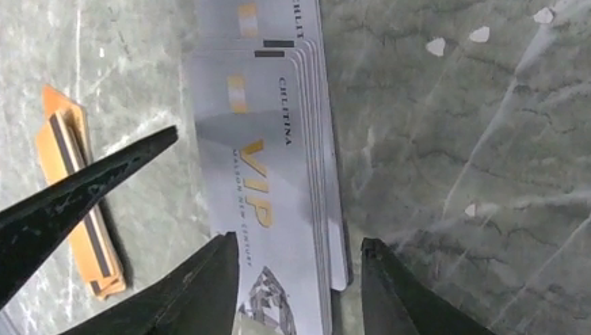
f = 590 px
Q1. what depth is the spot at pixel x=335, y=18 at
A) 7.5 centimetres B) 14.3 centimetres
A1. B) 14.3 centimetres

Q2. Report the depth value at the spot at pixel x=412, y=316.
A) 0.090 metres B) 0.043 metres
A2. A) 0.090 metres

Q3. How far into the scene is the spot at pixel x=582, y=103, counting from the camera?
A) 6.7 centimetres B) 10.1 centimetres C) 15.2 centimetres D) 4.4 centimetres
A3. B) 10.1 centimetres

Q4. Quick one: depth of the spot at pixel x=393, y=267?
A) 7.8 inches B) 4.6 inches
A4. B) 4.6 inches

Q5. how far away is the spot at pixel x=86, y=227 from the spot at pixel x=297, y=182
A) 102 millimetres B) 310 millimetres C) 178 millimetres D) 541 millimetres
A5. C) 178 millimetres

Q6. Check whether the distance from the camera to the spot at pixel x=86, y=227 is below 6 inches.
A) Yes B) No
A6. B) No

